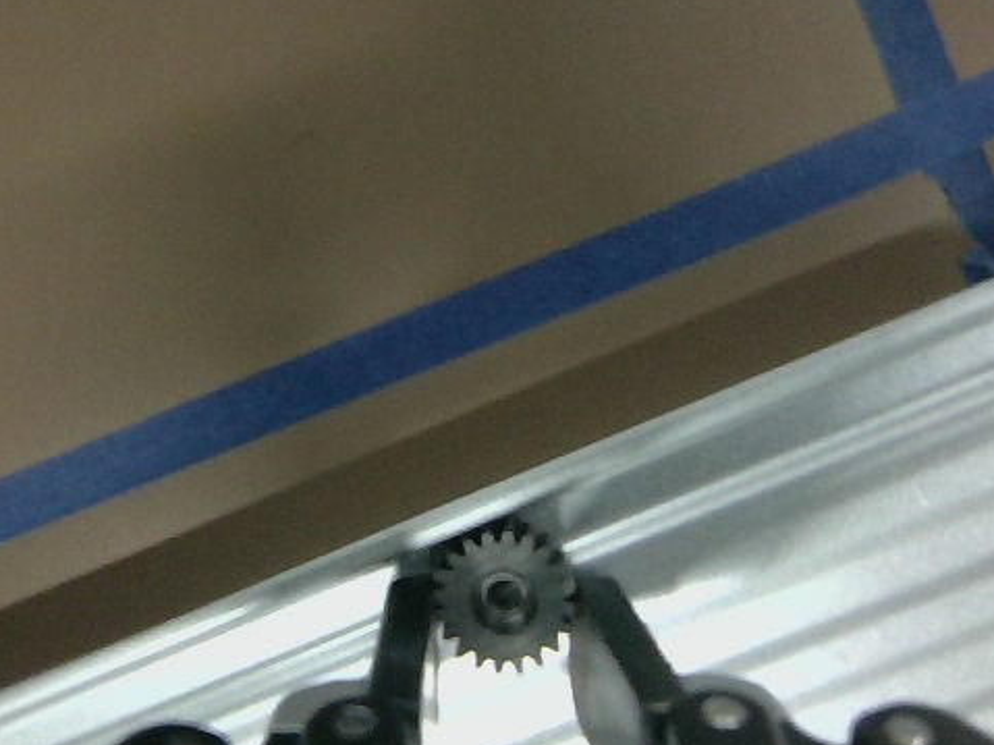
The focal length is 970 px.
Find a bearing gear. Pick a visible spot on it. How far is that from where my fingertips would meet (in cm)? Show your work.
Where the fingertips would meet: pixel (504, 638), depth ≈ 16.0 cm
Bearing gear: pixel (505, 582), depth ≈ 14.6 cm
Ahead = object depth − fingertip depth = 14.6 − 16.0 = -1.4 cm
Right of the fingertips ≈ -0.1 cm
Down from the fingertips ≈ -1.4 cm
Distance = √(ahead² + right² + down²) = √((-1.4)² + (-0.1)² + (-1.4)²) = 2.0 cm
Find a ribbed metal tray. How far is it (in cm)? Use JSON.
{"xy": [851, 534], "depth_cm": 15.7}
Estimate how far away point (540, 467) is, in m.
0.151
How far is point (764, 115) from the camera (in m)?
0.155
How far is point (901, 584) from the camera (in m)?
0.157
